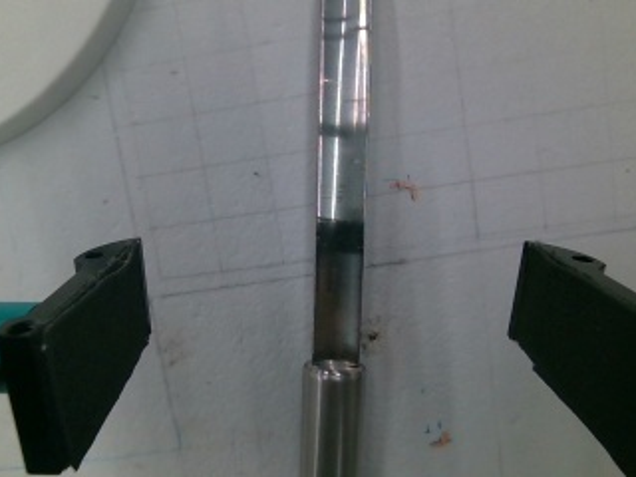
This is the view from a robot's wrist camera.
Measured in 3D, the distance from the handle at pixel (340, 199) to the surface at (472, 374) is 3.3 inches.
The surface at (322, 364) lies at a distance from the surface at (422, 372) of about 1.5 inches.
In camera coordinates, the handle at pixel (340, 199) has a depth of 6.1 inches.
The picture puts the surface at (422, 372) at a depth of 6.5 inches.
The 3D distance between the surface at (209, 406) and the surface at (201, 434) comes to 0.5 inches.
